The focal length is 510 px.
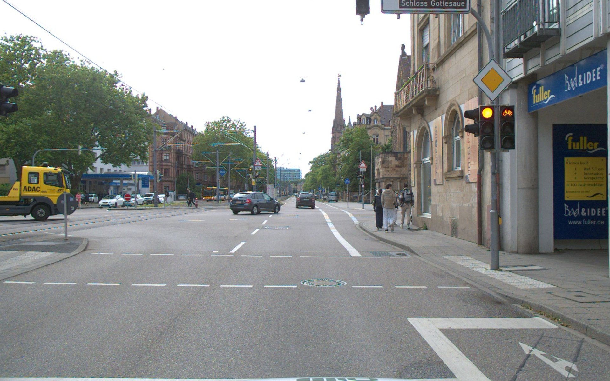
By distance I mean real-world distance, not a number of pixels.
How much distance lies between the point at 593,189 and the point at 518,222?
1.94 m

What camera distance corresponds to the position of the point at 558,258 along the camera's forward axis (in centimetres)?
1102

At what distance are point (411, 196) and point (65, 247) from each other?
12.9 m

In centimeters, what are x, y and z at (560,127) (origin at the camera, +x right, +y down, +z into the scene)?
(604, -138, 1235)

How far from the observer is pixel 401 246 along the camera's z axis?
14.9m

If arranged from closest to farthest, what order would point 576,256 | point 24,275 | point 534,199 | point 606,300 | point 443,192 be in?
point 606,300
point 24,275
point 576,256
point 534,199
point 443,192

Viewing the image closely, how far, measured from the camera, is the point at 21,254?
1137 cm

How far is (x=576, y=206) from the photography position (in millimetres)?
12349

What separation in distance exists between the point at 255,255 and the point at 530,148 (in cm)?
692

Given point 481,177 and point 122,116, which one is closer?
point 481,177

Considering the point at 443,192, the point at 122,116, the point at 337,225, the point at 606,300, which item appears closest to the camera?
the point at 606,300

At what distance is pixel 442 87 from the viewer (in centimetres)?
1730

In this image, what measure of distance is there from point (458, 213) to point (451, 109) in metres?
3.19

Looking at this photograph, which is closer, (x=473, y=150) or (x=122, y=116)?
(x=473, y=150)

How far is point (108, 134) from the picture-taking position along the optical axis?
7046 centimetres

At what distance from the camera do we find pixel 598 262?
1030cm

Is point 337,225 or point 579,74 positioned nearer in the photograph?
point 579,74

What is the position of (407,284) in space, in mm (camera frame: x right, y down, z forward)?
(1580, 1507, 8299)

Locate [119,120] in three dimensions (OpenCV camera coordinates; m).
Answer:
(-26.37, -8.83, 70.96)

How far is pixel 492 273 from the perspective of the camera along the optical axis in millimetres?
9517

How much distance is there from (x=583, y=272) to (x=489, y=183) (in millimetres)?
4245

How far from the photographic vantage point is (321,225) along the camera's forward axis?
2398 centimetres

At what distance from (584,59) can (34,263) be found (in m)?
11.3
